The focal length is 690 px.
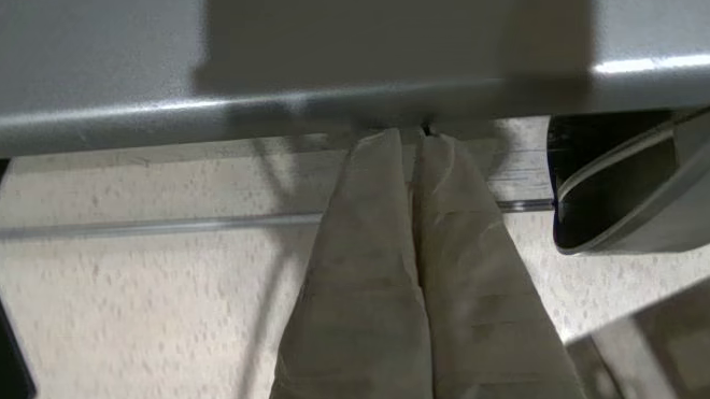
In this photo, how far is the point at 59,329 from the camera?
15.50 inches

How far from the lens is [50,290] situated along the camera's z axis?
397mm

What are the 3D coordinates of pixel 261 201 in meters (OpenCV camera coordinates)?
(-0.054, 0.001, 0.389)

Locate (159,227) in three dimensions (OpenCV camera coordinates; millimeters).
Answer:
(-113, 16, 394)

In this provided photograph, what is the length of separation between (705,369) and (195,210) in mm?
289

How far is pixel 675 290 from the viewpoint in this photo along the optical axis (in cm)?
36.1

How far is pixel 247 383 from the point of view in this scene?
380mm

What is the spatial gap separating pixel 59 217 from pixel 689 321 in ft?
1.165

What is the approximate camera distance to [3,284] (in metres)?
0.399

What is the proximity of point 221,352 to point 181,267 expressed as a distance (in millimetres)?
53

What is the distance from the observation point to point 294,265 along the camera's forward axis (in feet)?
1.252

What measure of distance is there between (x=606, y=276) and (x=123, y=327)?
26.8 cm

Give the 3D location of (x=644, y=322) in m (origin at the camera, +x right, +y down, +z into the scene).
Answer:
(0.151, 0.064, 0.364)

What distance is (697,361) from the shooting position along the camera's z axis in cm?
36.5

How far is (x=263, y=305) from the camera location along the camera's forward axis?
1.255 feet

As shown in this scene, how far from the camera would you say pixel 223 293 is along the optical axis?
0.386 metres
